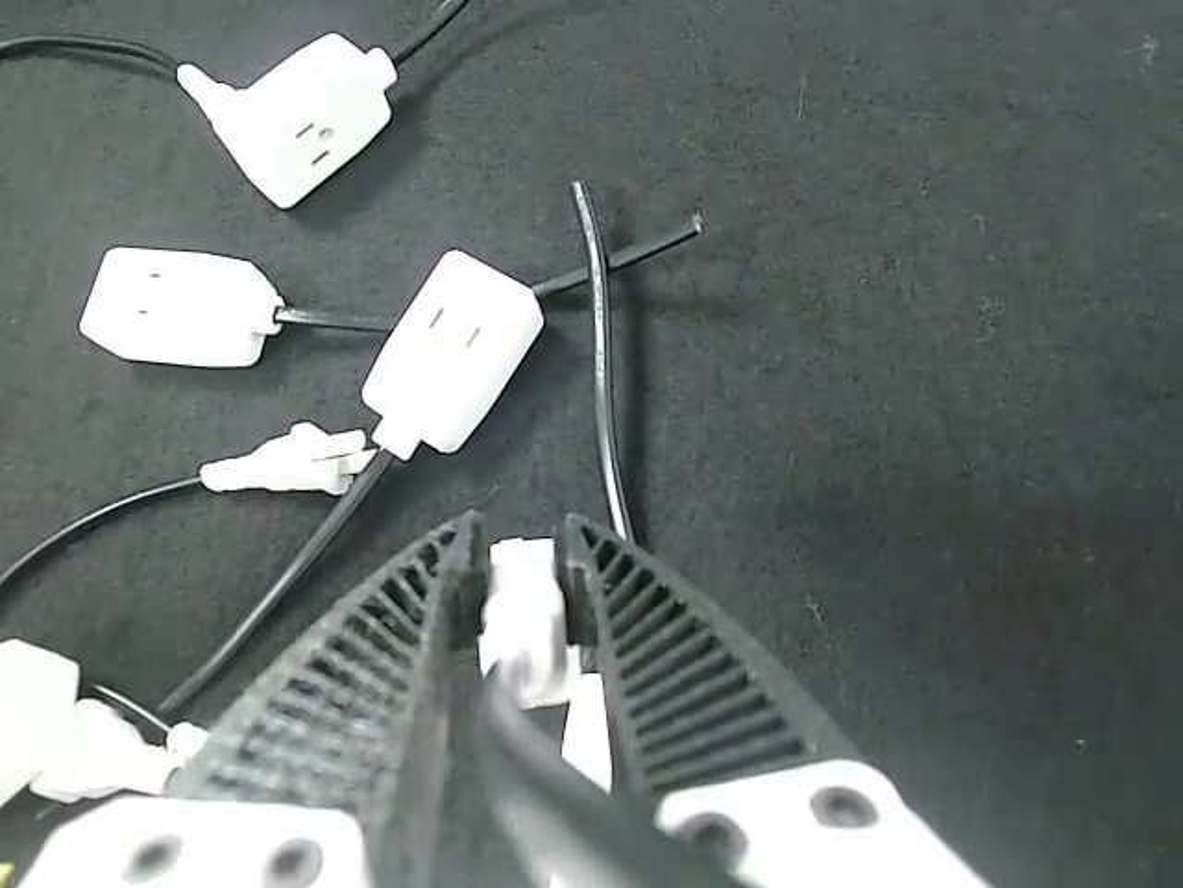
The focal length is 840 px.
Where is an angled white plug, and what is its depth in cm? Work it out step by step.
Position in the image: (161, 306)
Edge pixels: (89, 300), (271, 316)
Apparent size = √((271 - 89)² + (316 - 300)²) = 183 px
Actual size ≈ 5.5 cm
Depth = focal length · actual size / apparent size = 840 · 5.5 / 183 = 25.2 cm
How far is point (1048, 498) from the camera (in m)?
0.206
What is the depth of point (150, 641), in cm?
23.1
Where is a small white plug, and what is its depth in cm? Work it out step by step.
Position in the image: (309, 457)
Edge pixels: (286, 489), (288, 434)
Apparent size = √((288 - 286)² + (489 - 434)²) = 55 px
Actual size ≈ 1.5 cm
Depth = focal length · actual size / apparent size = 840 · 1.5 / 55 = 22.9 cm
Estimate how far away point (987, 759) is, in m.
0.190
